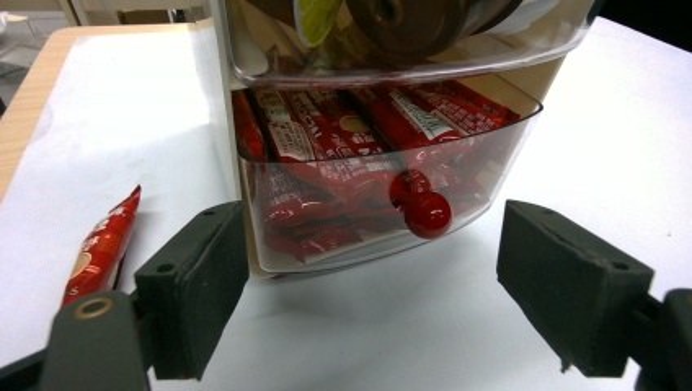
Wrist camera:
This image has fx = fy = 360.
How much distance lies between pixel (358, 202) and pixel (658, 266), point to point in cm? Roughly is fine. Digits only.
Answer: 18
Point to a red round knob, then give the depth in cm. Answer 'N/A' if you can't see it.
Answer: (425, 214), 12cm
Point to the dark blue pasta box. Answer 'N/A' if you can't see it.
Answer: N/A
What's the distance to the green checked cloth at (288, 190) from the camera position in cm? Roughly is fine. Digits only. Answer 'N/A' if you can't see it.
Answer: N/A
